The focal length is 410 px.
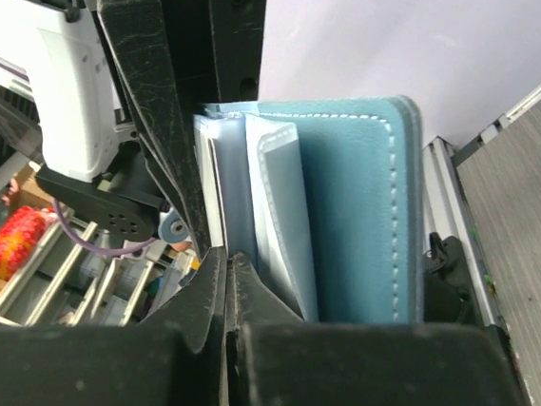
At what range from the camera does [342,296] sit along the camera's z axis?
0.377 ft

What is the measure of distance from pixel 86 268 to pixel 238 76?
4.19 meters

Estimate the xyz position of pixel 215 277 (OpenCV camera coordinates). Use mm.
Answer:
(-15, 20, 110)

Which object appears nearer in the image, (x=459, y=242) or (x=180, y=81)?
(x=180, y=81)

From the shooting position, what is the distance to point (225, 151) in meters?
0.13

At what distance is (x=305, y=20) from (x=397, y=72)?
0.15 m

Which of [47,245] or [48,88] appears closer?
[48,88]

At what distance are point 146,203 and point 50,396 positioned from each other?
36.4 centimetres

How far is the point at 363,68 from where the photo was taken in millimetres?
615

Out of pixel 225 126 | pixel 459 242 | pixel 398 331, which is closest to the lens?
pixel 398 331

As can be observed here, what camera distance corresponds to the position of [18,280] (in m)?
3.35

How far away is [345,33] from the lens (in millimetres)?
585

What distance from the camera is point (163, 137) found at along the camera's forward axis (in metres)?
0.17

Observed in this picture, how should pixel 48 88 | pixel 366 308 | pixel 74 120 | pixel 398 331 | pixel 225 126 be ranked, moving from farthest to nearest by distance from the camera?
1. pixel 74 120
2. pixel 48 88
3. pixel 225 126
4. pixel 366 308
5. pixel 398 331

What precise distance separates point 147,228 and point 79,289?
390.8 cm

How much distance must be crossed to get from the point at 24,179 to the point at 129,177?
4.12 meters

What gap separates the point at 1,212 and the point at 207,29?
14.812ft

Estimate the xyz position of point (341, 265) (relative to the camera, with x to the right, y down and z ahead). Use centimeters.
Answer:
(1.9, 1.7, 11.3)

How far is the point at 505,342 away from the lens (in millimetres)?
404

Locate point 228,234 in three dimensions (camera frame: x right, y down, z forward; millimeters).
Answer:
(-14, 11, 138)

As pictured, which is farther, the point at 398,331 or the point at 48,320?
the point at 48,320

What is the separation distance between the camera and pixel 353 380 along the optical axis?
32mm

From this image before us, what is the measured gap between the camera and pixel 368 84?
2.070 ft
